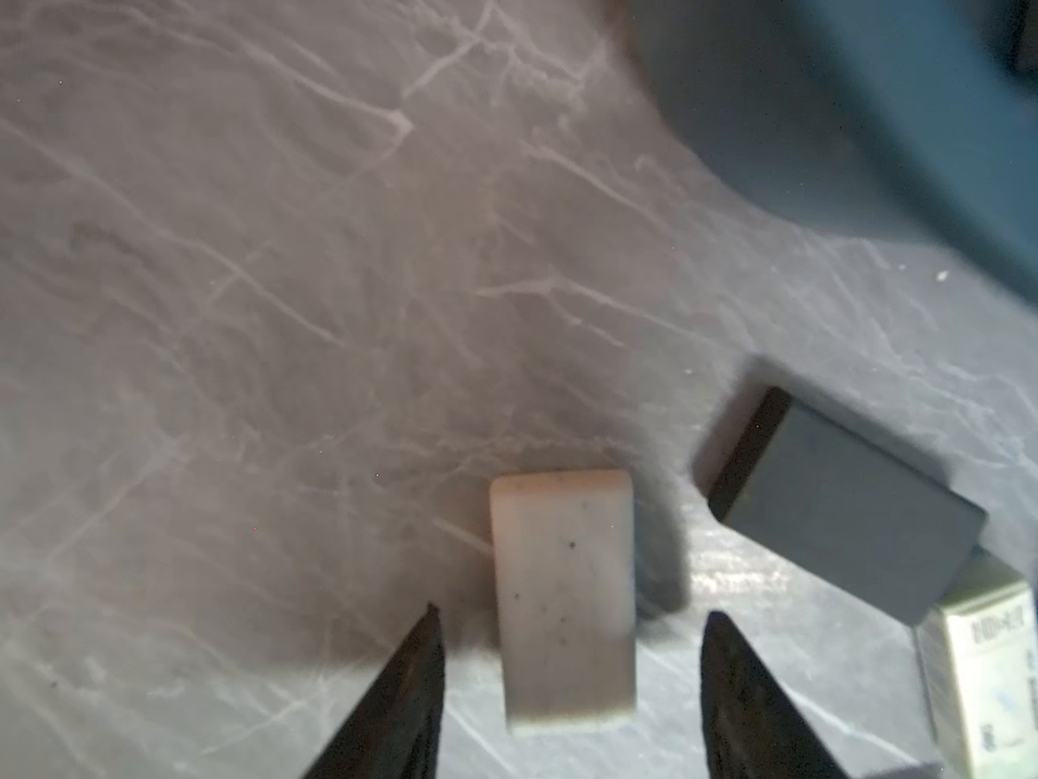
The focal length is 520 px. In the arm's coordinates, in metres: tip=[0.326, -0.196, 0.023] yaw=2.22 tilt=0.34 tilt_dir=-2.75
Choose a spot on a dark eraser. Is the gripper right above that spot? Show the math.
Dark eraser: pixel (813, 493)
Where the gripper would land: (577, 642)
Gap right in the image ≈ 0.042 m
Gap up in the image ≈ 0.027 m
Image right, in the arm's axes = (cos(yaw), sin(yaw)) = (cos(2.22), sin(2.22)) = (-0.605, 0.797)
Image up, in the arm's axes = (-sin(yaw), cos(yaw)) = (-0.797, -0.605)
Move = gap right * image right + gap up * image up = 0.042 * (-0.605, 0.797) + 0.027 * (-0.797, -0.605) = (-0.047, 0.017) m
New position = tip + move = (0.326, -0.196) + (-0.047, 0.017) = (0.279, -0.179) m
Length of the move = sqrt((-0.047)^2 + 0.017^2) = 0.050 m
Lined up (within 0.02 m)? 0.050 >= 0.02, so no
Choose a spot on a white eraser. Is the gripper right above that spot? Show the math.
White eraser: pixel (559, 515)
Where the gripper would land: (577, 642)
Gap right in the image ≈ -0.003 m
Gap up in the image ≈ 0.025 m
Image right, in the arm's axes = (cos(yaw), sin(yaw)) = (cos(2.22), sin(2.22)) = (-0.605, 0.797)
Image up, in the arm's axes = (-sin(yaw), cos(yaw)) = (-0.797, -0.605)
Move = gap right * image right + gap up * image up = -0.003 * (-0.605, 0.797) + 0.025 * (-0.797, -0.605) = (-0.018, -0.018) m
New position = tip + move = (0.326, -0.196) + (-0.018, -0.018) = (0.308, -0.214) m
Length of the move = sqrt((-0.018)^2 + (-0.018)^2) = 0.025 m
Lined up (within 0.02 m)? 0.025 >= 0.02, so no
